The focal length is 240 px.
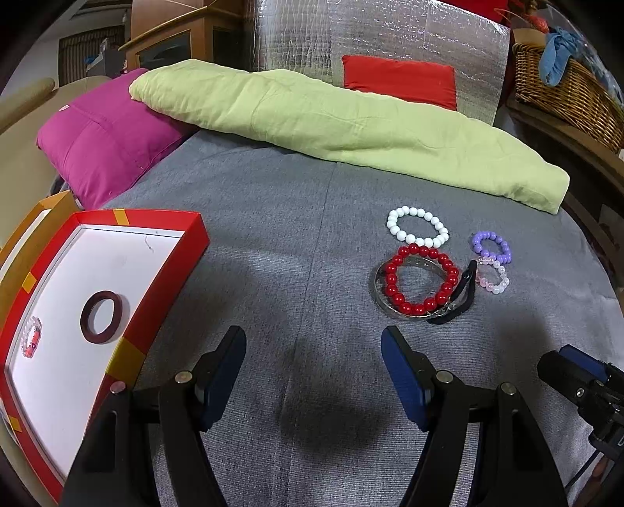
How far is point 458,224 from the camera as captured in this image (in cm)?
23.8

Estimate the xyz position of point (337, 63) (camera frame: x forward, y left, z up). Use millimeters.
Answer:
(634, -94, 742)

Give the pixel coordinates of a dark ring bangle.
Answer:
(104, 316)

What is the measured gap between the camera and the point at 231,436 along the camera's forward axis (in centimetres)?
10.1

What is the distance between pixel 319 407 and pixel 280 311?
7.0cm

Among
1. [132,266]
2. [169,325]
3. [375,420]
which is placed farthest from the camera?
[132,266]

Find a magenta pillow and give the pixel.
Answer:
(106, 140)

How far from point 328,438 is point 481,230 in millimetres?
269

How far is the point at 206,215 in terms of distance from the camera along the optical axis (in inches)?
9.26

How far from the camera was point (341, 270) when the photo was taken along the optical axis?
188 millimetres

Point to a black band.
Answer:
[460,298]

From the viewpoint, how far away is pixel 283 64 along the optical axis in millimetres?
672

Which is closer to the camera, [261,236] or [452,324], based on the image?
[452,324]

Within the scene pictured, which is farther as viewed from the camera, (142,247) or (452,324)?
(142,247)

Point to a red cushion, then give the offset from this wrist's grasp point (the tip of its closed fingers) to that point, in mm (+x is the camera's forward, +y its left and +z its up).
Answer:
(402,80), offset (445, -302, 662)

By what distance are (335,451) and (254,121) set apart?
382 mm

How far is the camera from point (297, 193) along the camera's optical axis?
0.862ft

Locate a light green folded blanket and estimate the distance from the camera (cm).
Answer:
[351,128], 29.7 cm

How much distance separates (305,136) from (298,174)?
0.230 ft

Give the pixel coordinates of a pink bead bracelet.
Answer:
(32, 335)

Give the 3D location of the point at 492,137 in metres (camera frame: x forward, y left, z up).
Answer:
(0.310, -0.347, 0.249)

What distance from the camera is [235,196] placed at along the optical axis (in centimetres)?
25.9

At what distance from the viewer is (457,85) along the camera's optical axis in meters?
0.562
